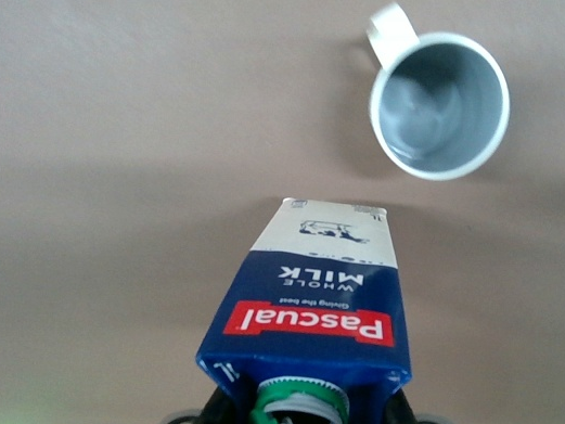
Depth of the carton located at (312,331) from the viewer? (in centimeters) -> 14.0 cm
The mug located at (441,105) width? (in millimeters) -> 80 mm
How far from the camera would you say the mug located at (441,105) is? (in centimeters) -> 33.4 cm
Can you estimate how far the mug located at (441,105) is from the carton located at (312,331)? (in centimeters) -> 25.7 cm
